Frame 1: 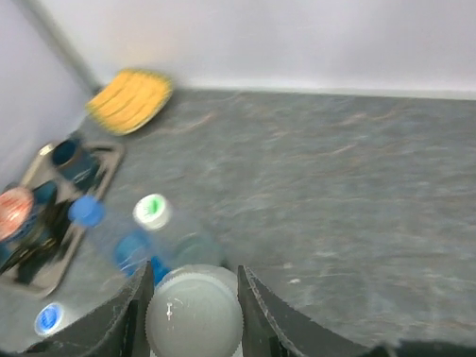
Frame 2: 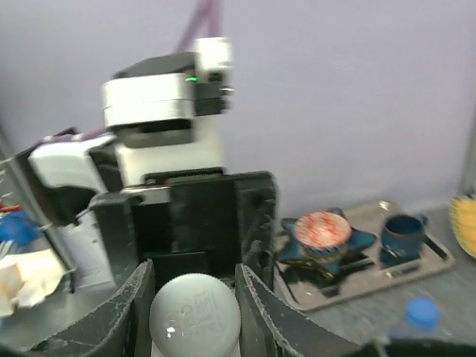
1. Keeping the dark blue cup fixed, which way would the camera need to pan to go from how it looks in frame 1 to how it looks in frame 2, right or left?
left
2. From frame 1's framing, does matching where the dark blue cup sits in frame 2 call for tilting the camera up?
yes
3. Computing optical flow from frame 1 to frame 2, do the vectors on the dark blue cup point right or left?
right
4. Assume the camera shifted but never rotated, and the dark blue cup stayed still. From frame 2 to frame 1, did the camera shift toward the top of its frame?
no
